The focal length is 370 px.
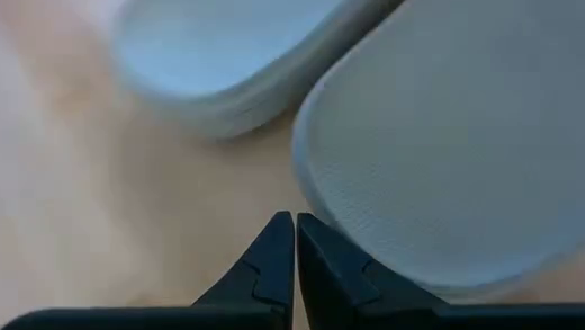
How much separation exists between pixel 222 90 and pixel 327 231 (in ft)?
0.183

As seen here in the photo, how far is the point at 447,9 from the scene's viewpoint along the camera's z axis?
0.371 feet

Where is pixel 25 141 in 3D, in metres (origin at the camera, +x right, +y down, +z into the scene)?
(-0.127, -0.011, 0.165)

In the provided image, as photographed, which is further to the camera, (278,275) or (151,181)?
(151,181)

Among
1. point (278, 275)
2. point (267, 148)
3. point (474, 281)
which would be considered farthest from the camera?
point (267, 148)

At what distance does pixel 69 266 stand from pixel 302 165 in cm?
11.0

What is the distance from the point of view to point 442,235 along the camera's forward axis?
10.3cm

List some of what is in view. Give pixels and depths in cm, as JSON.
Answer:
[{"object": "grey slide", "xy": [329, 207], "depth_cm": 10.2}]

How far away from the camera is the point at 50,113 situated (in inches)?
6.54

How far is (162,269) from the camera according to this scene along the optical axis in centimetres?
13.5

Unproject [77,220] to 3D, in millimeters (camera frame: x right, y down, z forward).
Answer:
(-91, 23, 148)

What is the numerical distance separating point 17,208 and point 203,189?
3.64 inches

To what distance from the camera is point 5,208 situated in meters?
0.158

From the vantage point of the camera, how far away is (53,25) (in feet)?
0.590

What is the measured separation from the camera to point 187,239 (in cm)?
13.6

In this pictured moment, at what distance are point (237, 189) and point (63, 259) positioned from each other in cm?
8.1

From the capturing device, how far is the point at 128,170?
149 millimetres

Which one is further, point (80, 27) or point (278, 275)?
point (80, 27)
